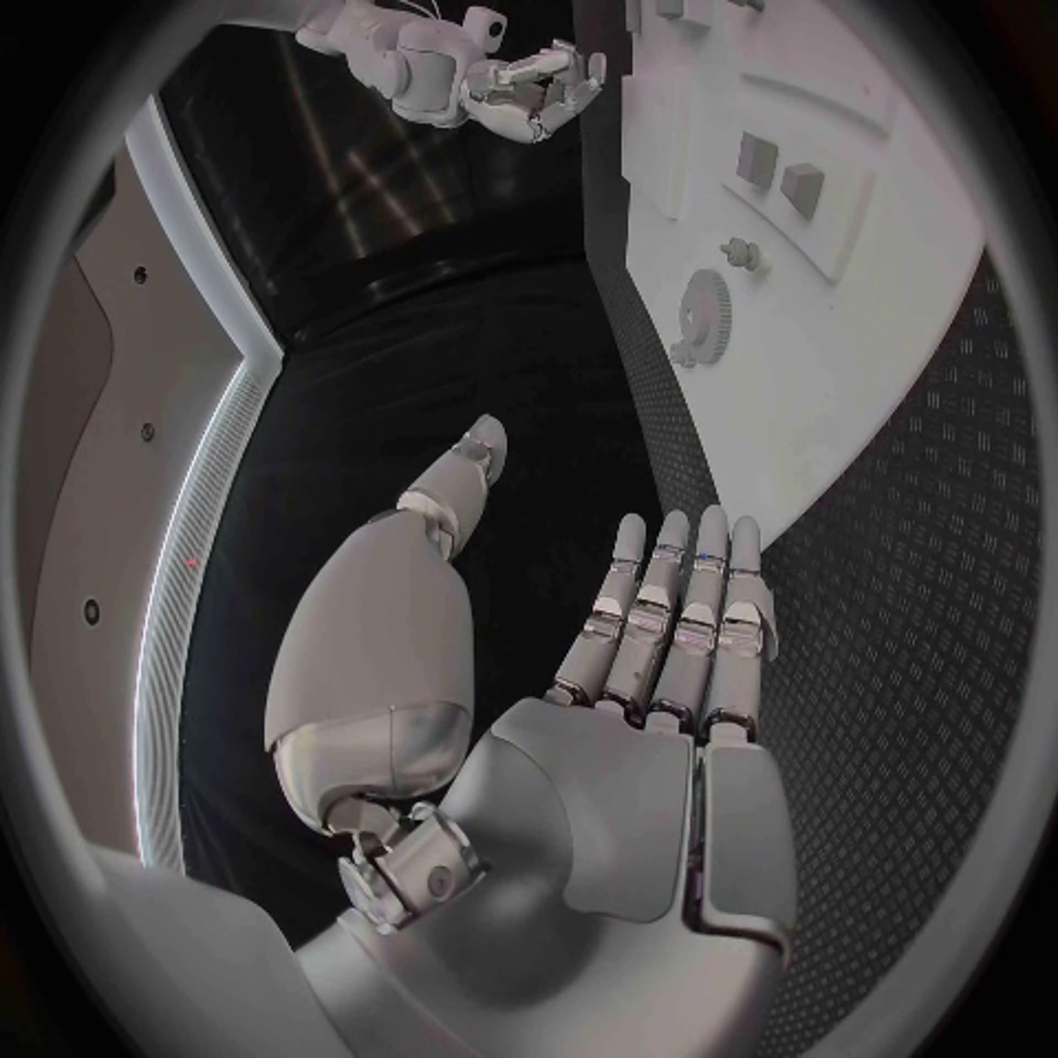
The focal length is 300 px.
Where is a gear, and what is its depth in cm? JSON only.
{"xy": [704, 316], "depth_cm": 18.5}
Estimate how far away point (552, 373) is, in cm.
95.1
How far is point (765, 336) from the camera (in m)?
0.139
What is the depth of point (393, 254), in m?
1.029
